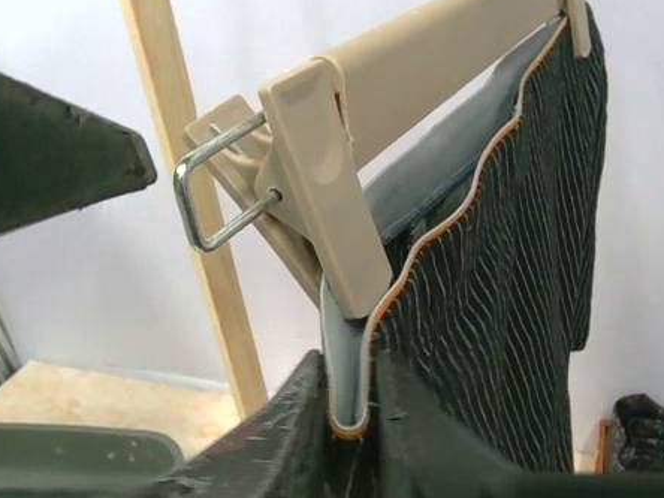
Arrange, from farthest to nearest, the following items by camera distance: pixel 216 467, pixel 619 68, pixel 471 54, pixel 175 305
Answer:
1. pixel 175 305
2. pixel 619 68
3. pixel 471 54
4. pixel 216 467

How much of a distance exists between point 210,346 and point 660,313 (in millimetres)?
488

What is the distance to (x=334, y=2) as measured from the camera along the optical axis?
0.517 m

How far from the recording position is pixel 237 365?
464 mm

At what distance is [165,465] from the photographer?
2.118 feet

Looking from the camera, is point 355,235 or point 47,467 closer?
point 355,235

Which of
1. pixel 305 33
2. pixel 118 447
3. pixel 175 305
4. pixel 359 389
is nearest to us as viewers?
pixel 359 389

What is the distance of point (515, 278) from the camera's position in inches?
7.60

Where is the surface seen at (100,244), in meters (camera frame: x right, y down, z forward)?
(-0.260, -0.004, 0.751)

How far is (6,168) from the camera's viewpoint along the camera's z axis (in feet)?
0.504

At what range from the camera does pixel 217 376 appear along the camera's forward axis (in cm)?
79.2

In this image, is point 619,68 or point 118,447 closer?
point 619,68

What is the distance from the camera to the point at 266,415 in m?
0.102

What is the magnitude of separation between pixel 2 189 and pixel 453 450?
4.79 inches

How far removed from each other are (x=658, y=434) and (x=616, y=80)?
31.6 cm

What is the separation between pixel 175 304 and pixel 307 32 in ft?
1.183

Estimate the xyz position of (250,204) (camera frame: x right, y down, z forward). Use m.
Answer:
(-0.017, -0.009, 0.140)

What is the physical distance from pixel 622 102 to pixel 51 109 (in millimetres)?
432

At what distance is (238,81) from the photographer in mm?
584

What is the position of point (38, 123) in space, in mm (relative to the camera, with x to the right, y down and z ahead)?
(-67, -29, 153)

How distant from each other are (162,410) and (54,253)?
0.741 feet

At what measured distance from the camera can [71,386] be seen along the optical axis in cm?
84.1

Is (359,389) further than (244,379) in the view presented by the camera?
No
